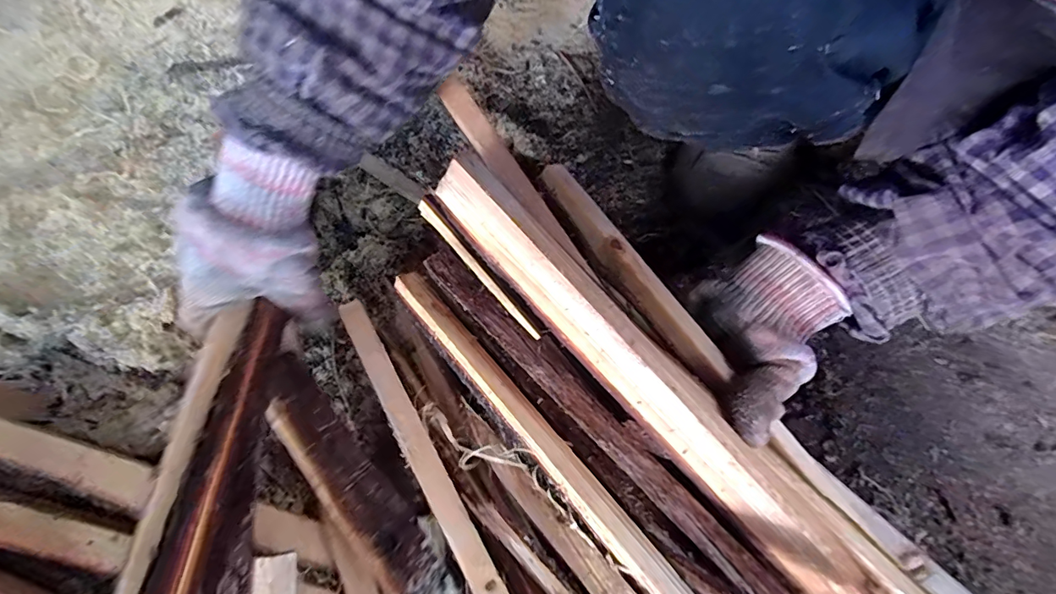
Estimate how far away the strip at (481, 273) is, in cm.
31.8
